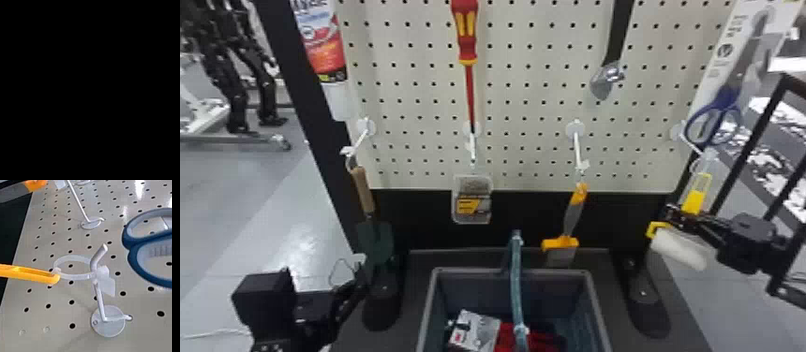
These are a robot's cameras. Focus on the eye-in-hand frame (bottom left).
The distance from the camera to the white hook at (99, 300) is 15.6 cm.
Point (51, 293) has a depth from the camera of 22.5 cm.
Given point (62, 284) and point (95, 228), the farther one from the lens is point (95, 228).
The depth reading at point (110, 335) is 17.5 cm.
